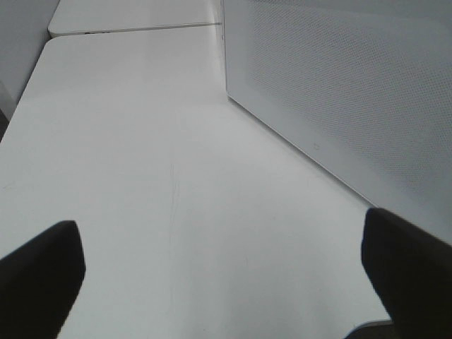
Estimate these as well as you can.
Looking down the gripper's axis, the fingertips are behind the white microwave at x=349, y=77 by 24.1cm.
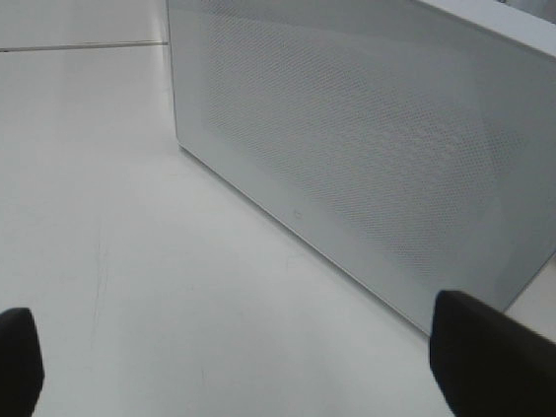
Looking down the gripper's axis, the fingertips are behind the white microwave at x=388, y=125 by 21.5cm.
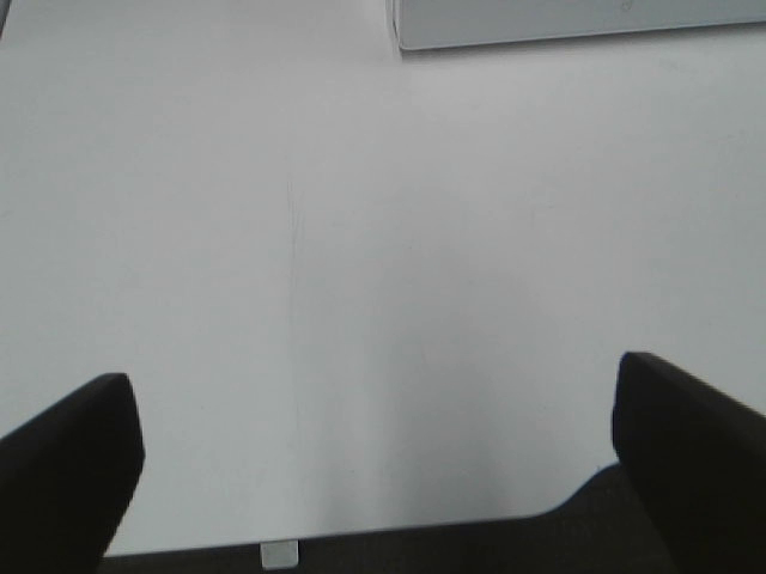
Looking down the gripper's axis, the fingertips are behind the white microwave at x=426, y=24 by 39.3cm.
